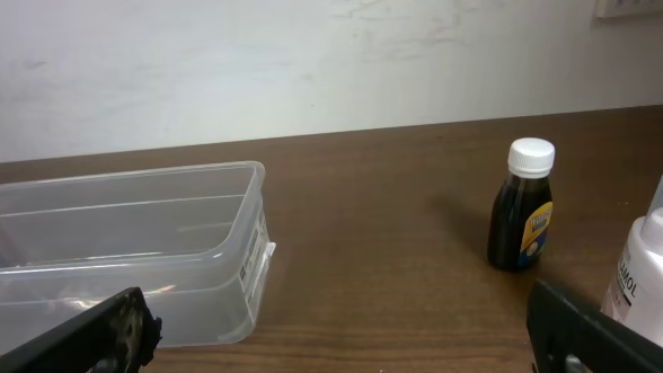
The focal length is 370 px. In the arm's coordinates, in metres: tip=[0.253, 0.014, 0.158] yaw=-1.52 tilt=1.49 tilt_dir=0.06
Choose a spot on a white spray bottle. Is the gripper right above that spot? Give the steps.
White spray bottle: at (653, 271)
Going straight down, the gripper lands: below the picture
Gap right in the picture ≈ 0.162 m
Gap up in the picture ≈ 0.074 m
Picture right, in the arm's axes = (cos(yaw), sin(yaw)) = (cos(-1.52), sin(-1.52)) = (0.051, -0.999)
Picture up, in the arm's axes = (-sin(yaw), cos(yaw)) = (0.999, 0.051)
Move = gap right · picture right + gap up · picture up = 0.162 · (0.051, -0.999) + 0.074 · (0.999, 0.051) = (0.082, -0.158) m
Target = tip + move = (0.253, 0.014) + (0.082, -0.158) = (0.335, -0.144) m
Length of the move = √(0.082² + (-0.158)²) = 0.178 m
Lined up (within 0.02 m)? 0.178 ≥ 0.02, so no
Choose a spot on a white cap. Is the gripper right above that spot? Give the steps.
White cap: at (531, 158)
Going straight down, the gripper lands: below the picture
Gap right in the picture ≈ 0.146 m
Gap up in the picture ≈ 0.174 m
Picture right, in the arm's axes = (cos(yaw), sin(yaw)) = (cos(-1.52), sin(-1.52)) = (0.051, -0.999)
Picture up, in the arm's axes = (-sin(yaw), cos(yaw)) = (0.999, 0.051)
Move = gap right · picture right + gap up · picture up = 0.146 · (0.051, -0.999) + 0.174 · (0.999, 0.051) = (0.181, -0.137) m
Target = tip + move = (0.253, 0.014) + (0.181, -0.137) = (0.434, -0.123) m
Length of the move = √(0.181² + (-0.137)²) = 0.227 m
Lined up (within 0.02 m)? 0.227 ≥ 0.02, so no
